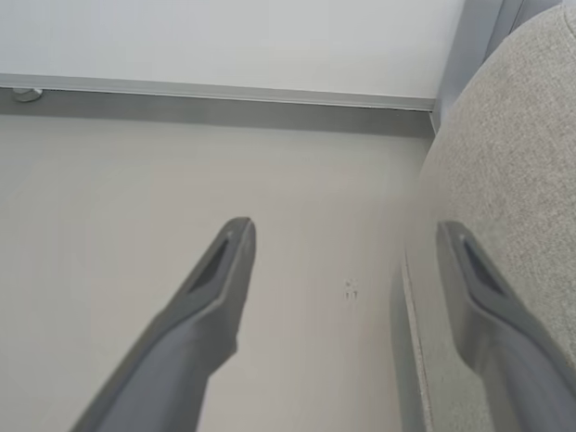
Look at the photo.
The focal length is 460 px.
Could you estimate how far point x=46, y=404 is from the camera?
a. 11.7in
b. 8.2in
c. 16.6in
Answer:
c
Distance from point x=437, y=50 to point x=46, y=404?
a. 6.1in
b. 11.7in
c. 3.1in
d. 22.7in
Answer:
d
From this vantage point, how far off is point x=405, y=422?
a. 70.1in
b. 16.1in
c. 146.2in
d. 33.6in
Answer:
b
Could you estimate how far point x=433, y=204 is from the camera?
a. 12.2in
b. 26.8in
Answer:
a
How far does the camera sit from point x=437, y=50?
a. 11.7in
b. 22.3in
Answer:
b
